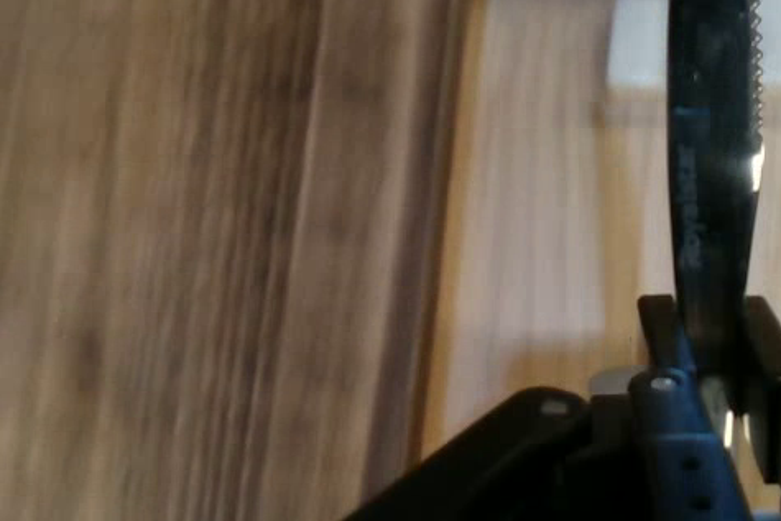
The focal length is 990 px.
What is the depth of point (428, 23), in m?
0.358
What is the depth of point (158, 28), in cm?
39.2
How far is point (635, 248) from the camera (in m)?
0.444
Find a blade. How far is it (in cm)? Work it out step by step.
Position in the image: (714, 41)
Opposite edges: (668, 81), (759, 78)
Size in pixels = sqrt((759 - 668)^2 + (81 - 78)^2) = 91 px
Real size: about 1.4 cm
Distance from the camera = focal length * real size / size in pixels = 990 * 1.4 / 91 = 15.2 cm
